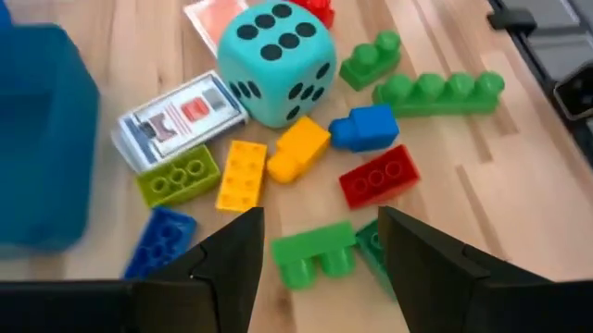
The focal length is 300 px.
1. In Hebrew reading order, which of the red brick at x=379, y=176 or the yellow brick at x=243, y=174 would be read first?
the red brick
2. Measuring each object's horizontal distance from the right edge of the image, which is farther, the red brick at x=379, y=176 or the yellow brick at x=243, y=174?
the yellow brick
